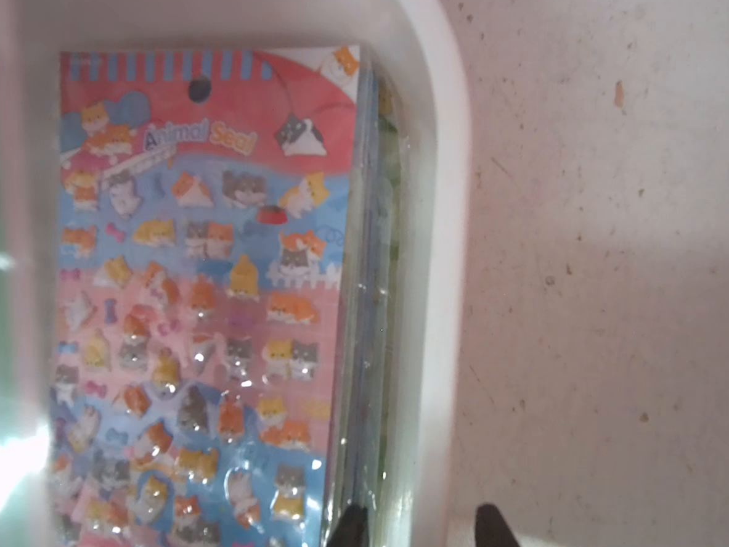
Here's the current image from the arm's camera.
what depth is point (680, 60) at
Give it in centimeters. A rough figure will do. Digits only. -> 11
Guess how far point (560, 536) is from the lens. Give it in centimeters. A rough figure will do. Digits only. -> 12
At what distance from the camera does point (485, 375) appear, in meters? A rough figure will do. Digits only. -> 0.13
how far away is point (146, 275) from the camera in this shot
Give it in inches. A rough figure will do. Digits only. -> 5
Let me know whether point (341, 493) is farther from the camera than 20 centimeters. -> No
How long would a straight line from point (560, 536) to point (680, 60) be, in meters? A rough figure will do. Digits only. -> 0.14
